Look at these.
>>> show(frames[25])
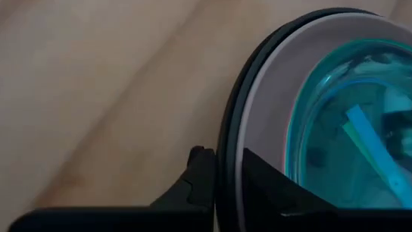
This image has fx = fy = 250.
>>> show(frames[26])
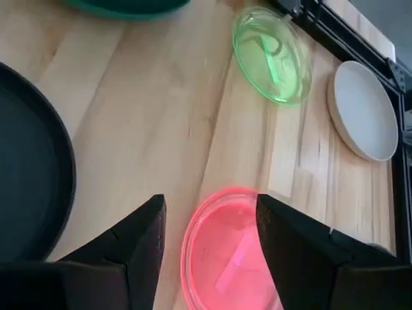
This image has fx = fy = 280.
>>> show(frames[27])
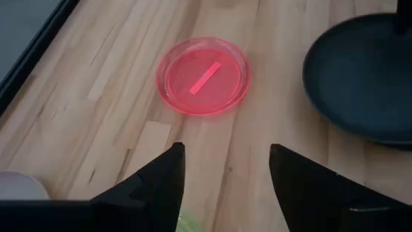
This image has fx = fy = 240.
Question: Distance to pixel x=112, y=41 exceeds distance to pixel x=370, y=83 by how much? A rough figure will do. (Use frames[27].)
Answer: 0.09 m

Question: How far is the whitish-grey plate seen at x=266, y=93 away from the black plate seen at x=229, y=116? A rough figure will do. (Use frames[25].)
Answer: 0.03 m

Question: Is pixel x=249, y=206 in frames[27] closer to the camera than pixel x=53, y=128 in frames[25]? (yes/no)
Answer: No

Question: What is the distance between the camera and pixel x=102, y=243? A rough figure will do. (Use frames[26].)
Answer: 0.06 m

